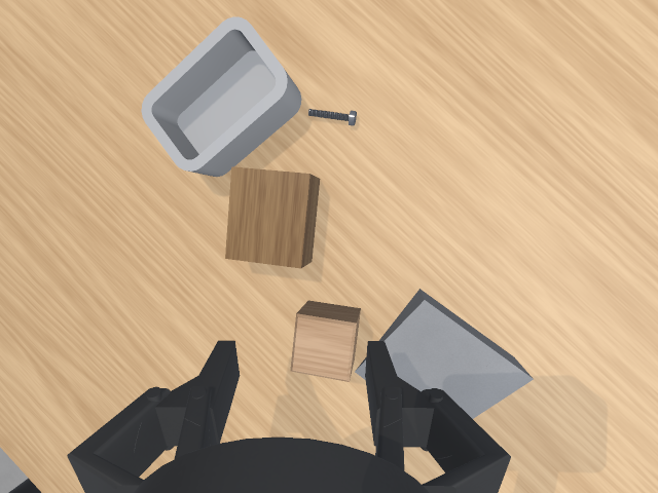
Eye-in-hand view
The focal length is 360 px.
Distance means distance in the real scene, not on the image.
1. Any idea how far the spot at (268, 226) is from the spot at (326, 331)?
6 cm.
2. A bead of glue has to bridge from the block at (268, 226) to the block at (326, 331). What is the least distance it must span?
2 cm.
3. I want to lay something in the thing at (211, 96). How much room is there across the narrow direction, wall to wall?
4 cm.
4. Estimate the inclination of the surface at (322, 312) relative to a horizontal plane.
89°.
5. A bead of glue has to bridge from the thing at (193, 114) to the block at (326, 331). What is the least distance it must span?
9 cm.
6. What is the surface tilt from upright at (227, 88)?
90°.
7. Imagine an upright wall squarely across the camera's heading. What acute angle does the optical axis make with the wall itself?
11°.
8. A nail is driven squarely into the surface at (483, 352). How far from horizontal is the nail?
68°.
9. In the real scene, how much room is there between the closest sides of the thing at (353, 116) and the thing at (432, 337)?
10 cm.
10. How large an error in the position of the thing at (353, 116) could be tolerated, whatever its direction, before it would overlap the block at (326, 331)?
10 cm.
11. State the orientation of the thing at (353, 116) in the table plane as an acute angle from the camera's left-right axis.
10°.
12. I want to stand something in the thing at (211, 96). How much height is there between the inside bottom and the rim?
2 cm.
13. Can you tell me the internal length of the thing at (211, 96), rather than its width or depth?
6 cm.
